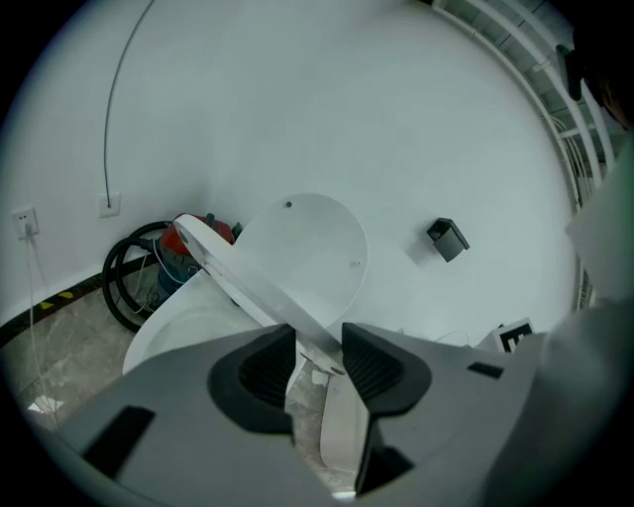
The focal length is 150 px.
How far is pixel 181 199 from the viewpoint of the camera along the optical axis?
57.1cm

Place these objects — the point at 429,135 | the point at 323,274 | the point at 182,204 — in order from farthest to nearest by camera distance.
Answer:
1. the point at 182,204
2. the point at 429,135
3. the point at 323,274

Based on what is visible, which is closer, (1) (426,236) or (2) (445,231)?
(2) (445,231)

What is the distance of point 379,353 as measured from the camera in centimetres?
5.8

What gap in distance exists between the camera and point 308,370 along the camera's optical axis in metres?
0.759

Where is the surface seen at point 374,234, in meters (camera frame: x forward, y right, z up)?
(0.664, 0.268, 0.080)

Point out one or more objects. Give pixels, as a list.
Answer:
- seat (248,282)
- bowl (182,332)

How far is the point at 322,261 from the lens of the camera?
40.4cm

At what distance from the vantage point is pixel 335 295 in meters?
0.400

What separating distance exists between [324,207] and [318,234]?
7.3cm

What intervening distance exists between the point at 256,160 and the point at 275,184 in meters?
0.179

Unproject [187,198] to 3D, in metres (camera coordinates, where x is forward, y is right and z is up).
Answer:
(0.601, -0.663, 0.272)

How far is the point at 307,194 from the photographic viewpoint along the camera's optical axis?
386 millimetres

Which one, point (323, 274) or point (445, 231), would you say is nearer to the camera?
point (323, 274)

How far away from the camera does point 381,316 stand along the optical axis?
30.47 inches

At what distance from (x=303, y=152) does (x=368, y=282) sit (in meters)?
0.711

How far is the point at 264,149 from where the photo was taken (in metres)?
0.651

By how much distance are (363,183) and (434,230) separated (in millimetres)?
391
